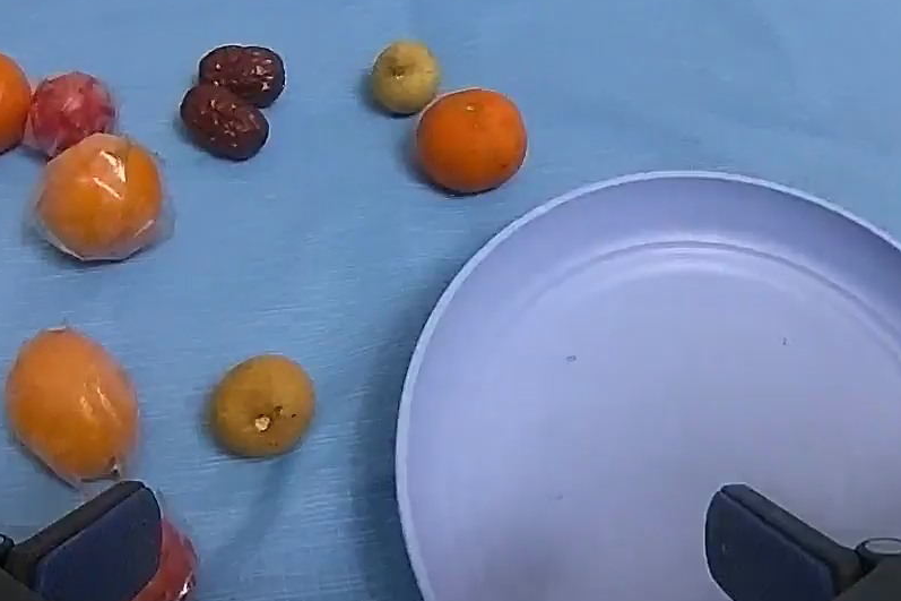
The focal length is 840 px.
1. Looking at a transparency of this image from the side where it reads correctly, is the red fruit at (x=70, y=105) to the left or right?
left
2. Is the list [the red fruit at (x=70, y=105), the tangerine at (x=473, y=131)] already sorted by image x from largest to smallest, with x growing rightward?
no
